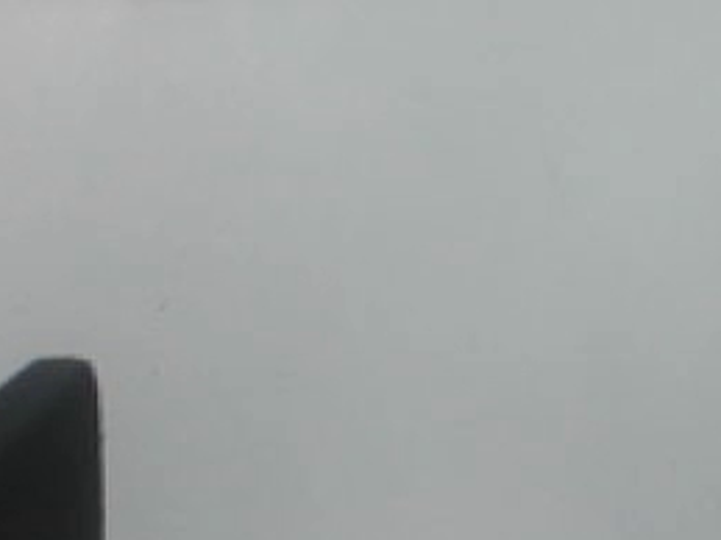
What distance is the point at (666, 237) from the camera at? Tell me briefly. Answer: In camera coordinates, the point at (666, 237) has a depth of 42.7 cm.
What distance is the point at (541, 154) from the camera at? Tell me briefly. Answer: In camera coordinates, the point at (541, 154) has a depth of 45.2 cm.
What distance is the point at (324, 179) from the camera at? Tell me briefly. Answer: In camera coordinates, the point at (324, 179) has a depth of 45.1 cm.
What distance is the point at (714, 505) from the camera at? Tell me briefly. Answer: In camera coordinates, the point at (714, 505) has a depth of 37.2 cm.
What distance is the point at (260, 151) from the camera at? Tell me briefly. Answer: In camera coordinates, the point at (260, 151) has a depth of 46.0 cm.
